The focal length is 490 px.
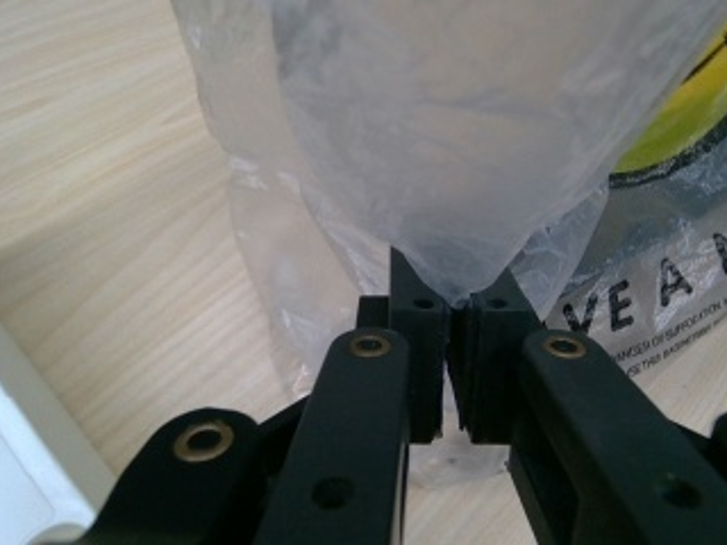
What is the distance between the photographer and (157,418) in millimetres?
187

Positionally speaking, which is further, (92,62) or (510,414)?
(92,62)

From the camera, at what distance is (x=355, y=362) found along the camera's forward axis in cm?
7.2

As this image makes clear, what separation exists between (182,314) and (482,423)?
157 mm

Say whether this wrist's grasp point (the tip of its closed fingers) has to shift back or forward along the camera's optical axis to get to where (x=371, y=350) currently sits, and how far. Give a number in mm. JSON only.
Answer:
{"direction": "back", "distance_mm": 34}

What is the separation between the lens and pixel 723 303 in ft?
0.562

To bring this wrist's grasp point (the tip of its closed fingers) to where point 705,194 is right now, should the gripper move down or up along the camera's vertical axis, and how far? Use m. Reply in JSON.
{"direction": "up", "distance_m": 0.031}

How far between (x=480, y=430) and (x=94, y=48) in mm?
320

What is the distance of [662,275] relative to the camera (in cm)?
15.7

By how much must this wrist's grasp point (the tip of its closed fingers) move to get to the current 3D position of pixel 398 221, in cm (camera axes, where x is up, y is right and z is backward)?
(1.5, -1.0, -1.3)

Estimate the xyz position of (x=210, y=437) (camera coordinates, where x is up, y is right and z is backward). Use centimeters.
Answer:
(-2.1, -1.9, -6.4)

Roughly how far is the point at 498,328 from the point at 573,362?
0.048 feet

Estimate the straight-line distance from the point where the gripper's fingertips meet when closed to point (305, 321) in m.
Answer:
0.102

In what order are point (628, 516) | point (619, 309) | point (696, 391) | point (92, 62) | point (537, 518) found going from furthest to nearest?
point (92, 62) > point (696, 391) > point (619, 309) > point (537, 518) > point (628, 516)

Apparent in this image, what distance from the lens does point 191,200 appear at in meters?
0.240

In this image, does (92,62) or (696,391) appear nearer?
(696,391)

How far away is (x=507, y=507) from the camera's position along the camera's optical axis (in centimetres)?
16.8

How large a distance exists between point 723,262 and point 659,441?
0.147 m

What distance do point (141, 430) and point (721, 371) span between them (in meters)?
0.228

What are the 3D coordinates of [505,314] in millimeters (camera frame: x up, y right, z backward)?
(-7, 24, -82)

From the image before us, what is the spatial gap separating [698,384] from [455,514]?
113 mm

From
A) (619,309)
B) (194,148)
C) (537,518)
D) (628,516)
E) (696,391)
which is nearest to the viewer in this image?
(628,516)

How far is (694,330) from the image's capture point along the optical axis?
17.1 cm

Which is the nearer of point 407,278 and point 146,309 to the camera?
point 407,278

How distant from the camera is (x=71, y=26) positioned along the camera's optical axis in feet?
1.021

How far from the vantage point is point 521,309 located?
3.21 inches

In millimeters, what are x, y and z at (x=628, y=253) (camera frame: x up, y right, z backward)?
(6, 88, -156)
